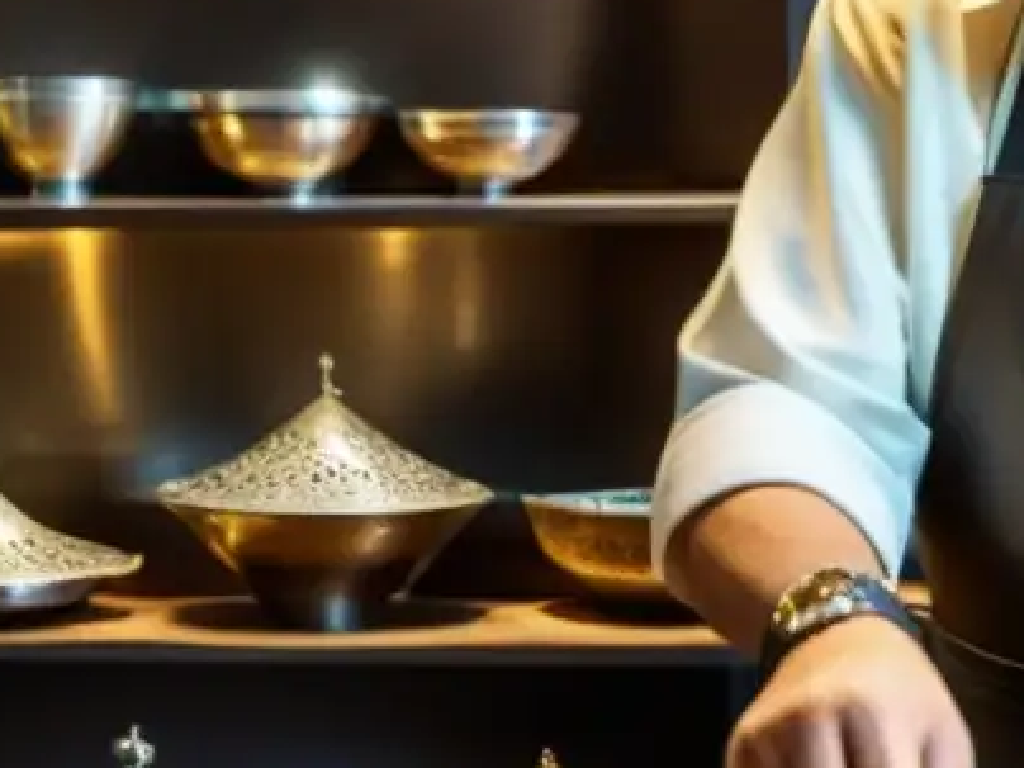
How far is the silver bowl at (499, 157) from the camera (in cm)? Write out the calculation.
Edges: (399, 128), (578, 128)
Physical size ≈ 19.3 cm
Size in the image = 578 - 399 = 179 px
Focal length ≈ 3730 px
Distance from the camera = focal length · physical size / size in the image = 3730 · 19.3 / 179 = 402.2 cm
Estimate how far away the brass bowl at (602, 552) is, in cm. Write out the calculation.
Edges: (520, 500), (651, 500)
Physical size ≈ 14.0 cm
Size in the image = 651 - 520 = 131 px
Distance from the camera = focal length · physical size / size in the image = 3730 · 14.0 / 131 = 398.6 cm
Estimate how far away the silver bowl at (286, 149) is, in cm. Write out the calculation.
Edges: (192, 128), (378, 121)
Physical size ≈ 20.2 cm
Size in the image = √((378 - 192)² + (128 - 121)²) = 186 px
Distance from the camera = focal length · physical size / size in the image = 3730 · 20.2 / 186 = 405.1 cm
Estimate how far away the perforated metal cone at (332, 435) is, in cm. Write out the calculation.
Edges: (156, 492), (491, 492)
Physical size ≈ 35.7 cm
Size in the image = 491 - 156 = 335 px
Distance from the camera = focal length · physical size / size in the image = 3730 · 35.7 / 335 = 397.5 cm
